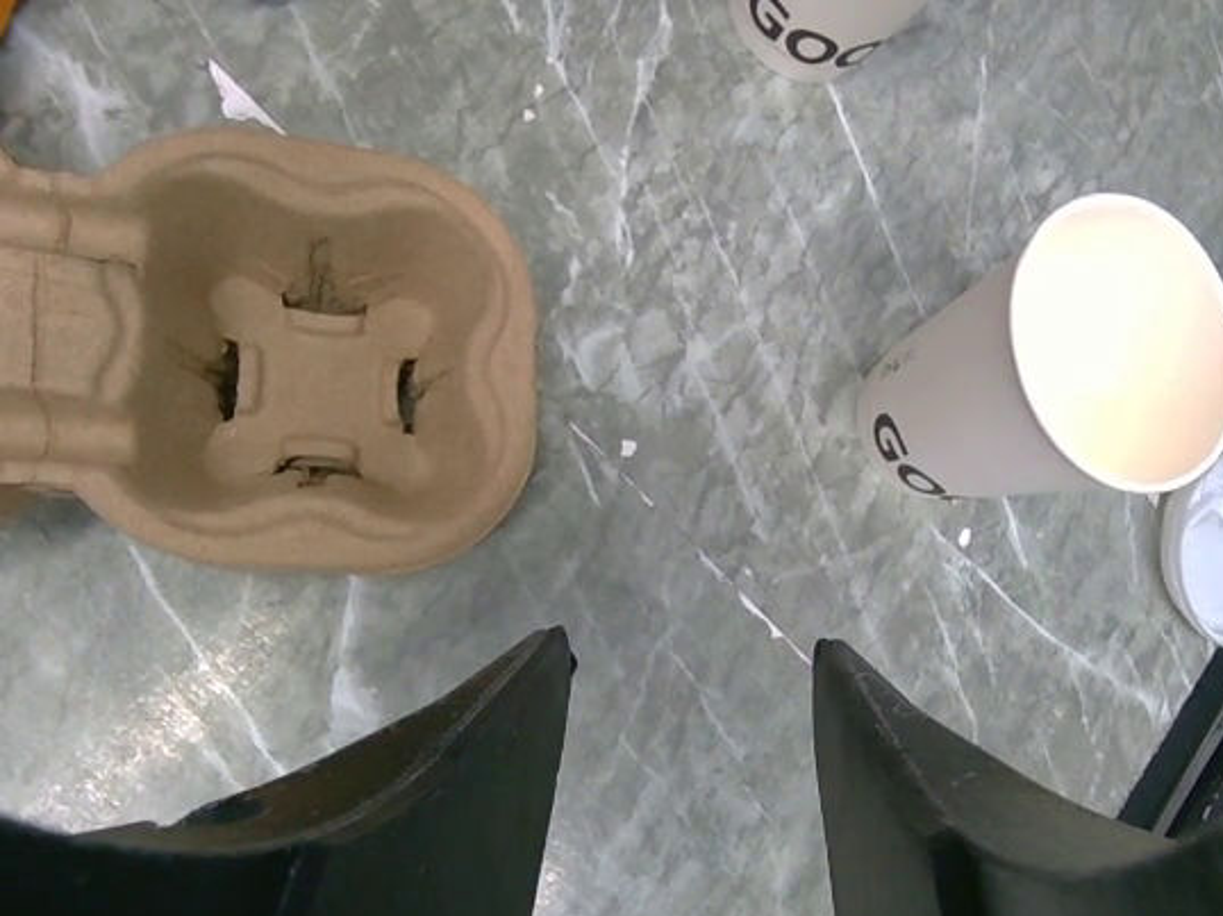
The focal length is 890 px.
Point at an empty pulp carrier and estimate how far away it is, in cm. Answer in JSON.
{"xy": [319, 387], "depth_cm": 24.9}
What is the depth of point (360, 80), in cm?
28.9
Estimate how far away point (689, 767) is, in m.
0.31
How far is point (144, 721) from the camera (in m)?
0.25
